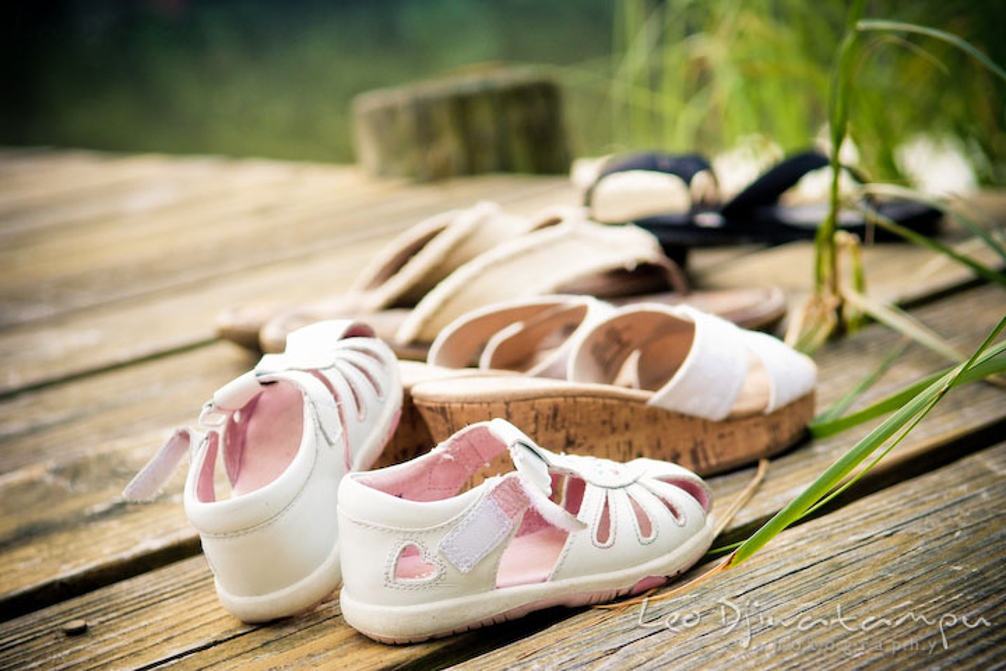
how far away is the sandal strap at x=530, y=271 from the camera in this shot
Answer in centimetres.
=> 78.4
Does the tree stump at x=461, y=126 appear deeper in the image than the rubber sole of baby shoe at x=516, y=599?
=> yes
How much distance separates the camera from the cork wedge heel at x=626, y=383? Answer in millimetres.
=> 691
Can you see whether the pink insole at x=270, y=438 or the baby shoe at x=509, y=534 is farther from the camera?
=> pink insole
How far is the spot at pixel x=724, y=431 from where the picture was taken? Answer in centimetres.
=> 63.8
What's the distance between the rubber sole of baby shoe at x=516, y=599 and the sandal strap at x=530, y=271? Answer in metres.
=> 0.279
